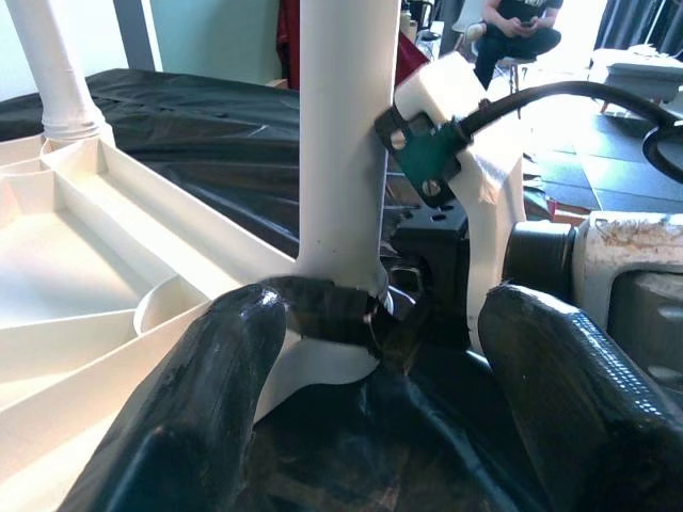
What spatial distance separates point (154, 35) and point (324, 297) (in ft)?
2.893

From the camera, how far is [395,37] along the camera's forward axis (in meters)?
0.165

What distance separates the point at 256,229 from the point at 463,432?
0.678 ft

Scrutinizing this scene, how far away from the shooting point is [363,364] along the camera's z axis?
0.697ft

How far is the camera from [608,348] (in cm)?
6.8

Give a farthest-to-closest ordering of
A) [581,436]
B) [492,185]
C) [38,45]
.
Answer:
[38,45] → [492,185] → [581,436]

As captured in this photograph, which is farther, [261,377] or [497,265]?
[497,265]

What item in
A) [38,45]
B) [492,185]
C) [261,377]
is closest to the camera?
[261,377]

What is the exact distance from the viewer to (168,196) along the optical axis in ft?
1.071

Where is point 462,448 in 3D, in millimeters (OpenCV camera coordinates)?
(51, 83, 186)

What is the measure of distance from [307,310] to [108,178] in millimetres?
282

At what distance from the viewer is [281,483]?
17.3 cm

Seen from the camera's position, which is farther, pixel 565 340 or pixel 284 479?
pixel 284 479

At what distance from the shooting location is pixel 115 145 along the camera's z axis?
457 millimetres

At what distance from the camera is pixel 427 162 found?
167mm

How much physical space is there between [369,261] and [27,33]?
0.355 meters

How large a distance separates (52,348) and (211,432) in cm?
18.4

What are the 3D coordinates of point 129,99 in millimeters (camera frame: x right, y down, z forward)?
(-297, -215, 608)

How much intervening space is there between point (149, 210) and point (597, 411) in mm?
345

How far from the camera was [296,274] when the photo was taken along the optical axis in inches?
8.58

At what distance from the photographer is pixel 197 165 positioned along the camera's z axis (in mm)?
424

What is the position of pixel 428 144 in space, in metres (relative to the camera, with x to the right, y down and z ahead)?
(0.032, -0.041, 0.164)
